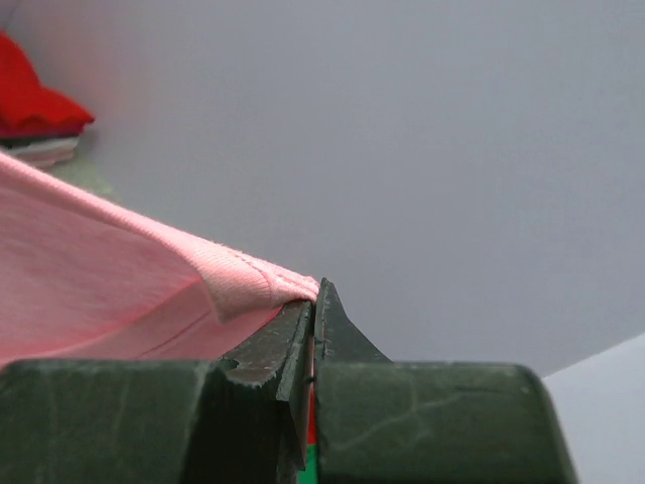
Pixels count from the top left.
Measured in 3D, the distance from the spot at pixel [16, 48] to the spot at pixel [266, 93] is 50.9 centimeters.
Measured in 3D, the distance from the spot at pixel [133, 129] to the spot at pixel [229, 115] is 22.4 centimeters.
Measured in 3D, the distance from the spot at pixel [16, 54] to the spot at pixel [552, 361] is 112.2 centimeters.
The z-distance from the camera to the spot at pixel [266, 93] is 68.8 centimeters.
